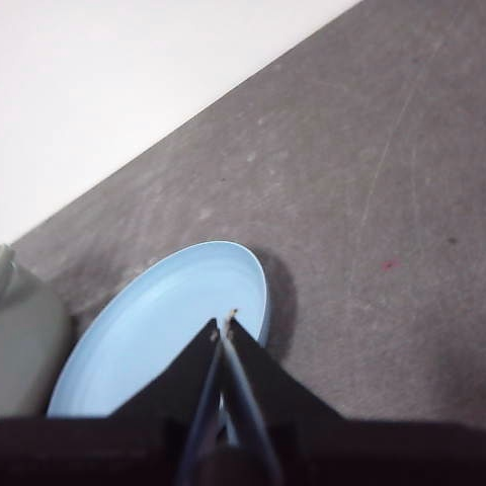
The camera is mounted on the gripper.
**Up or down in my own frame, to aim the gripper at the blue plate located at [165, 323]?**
Down.

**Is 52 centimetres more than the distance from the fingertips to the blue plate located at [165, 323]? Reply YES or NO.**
YES.

